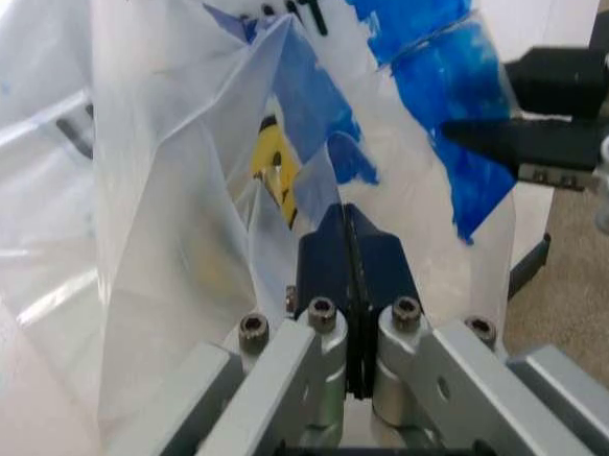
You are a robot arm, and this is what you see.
Question: Work out how far the spot at (562, 169) is from the camera's viewpoint. Measure in cm. Return JSON.
Answer: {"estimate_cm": 15.1}

Question: Could you estimate how far the spot at (195, 85) is from the camera? Measure in cm. Return JSON.
Answer: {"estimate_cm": 19.6}

Question: How far off is the spot at (63, 406) from whoever took this picture? Measure in cm. Return JSON.
Answer: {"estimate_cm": 25.7}

Question: Looking at this photo, is the spot at (173, 318) farther from the camera than the spot at (92, 16)? Return JSON.
Answer: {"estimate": true}

Question: Estimate how far from the lens the spot at (121, 320) is. Measure in cm. Return JSON.
Answer: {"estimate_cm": 22.5}

Question: Guess how far the spot at (552, 268) is from the lens. Measure in cm. Return JSON.
Answer: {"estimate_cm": 65.2}

